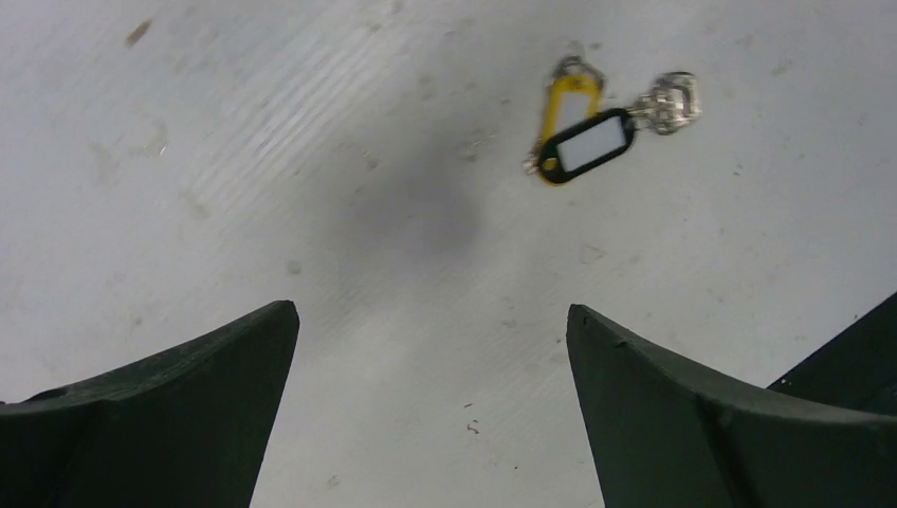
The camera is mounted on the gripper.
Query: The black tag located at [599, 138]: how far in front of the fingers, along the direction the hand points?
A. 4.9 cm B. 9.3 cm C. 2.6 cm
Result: B
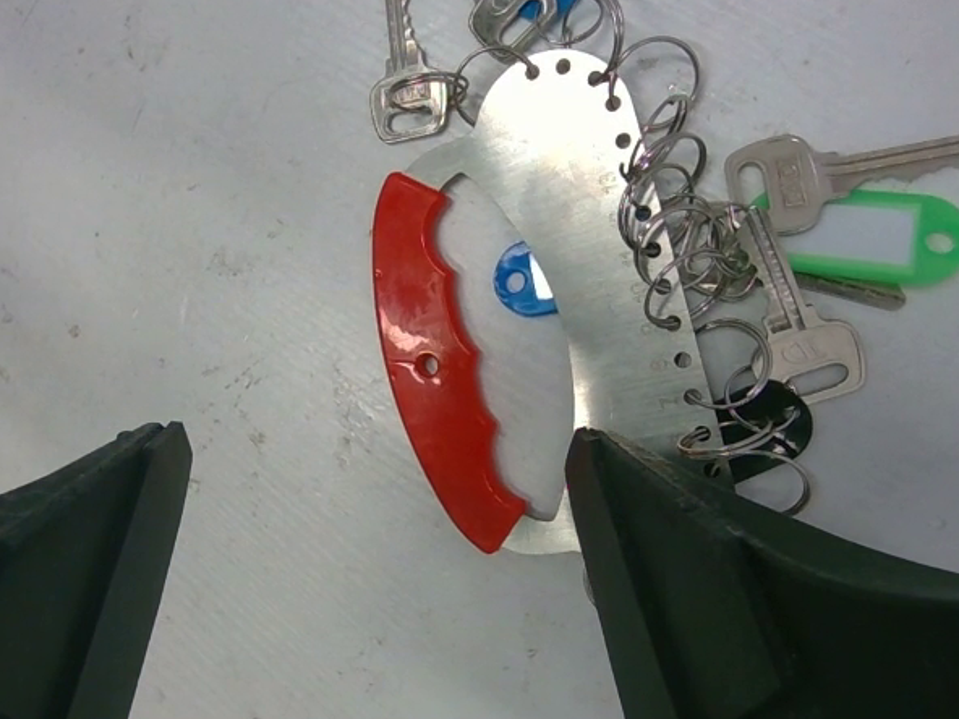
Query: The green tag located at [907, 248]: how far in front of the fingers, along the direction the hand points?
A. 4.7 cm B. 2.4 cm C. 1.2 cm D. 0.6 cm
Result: A
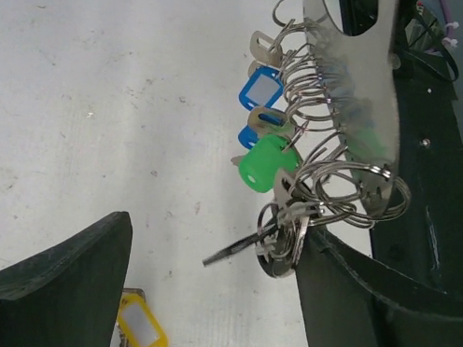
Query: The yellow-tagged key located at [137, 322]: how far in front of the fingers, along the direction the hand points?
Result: 1.4 cm.
